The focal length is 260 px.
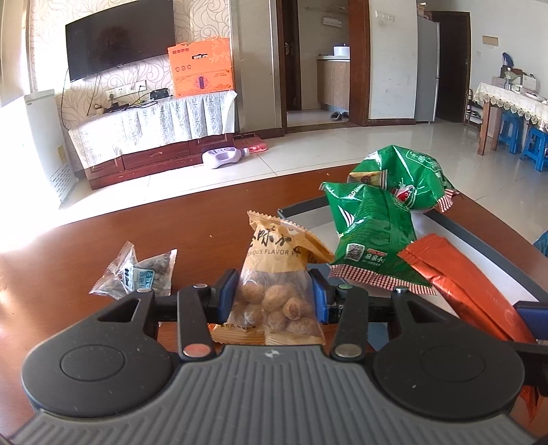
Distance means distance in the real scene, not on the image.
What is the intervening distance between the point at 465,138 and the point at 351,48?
1785 mm

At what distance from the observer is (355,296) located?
0.096 m

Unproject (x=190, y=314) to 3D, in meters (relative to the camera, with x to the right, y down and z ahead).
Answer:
(-0.028, 0.035, 0.081)

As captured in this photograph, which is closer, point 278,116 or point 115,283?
point 115,283

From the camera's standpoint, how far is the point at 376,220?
0.200 m

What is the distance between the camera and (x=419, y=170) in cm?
22.4

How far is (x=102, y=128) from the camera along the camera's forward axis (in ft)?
4.590

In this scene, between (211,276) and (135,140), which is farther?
(135,140)

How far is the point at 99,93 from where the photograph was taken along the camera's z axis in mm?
1560

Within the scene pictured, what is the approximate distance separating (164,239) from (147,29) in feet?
6.441

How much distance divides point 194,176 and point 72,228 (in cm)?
129.8

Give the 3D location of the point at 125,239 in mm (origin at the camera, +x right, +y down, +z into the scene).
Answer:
(-211, 36, 324)

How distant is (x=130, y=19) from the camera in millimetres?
1276

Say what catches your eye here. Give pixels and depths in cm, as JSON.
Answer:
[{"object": "blue label", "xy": [140, 277], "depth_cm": 22.5}, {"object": "brown desk", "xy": [171, 226], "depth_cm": 34.8}]

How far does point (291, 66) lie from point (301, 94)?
0.449m

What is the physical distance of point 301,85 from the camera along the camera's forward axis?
328.3cm

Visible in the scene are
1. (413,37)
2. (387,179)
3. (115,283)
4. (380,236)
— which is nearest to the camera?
(380,236)

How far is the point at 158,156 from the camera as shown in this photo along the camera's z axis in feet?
5.501
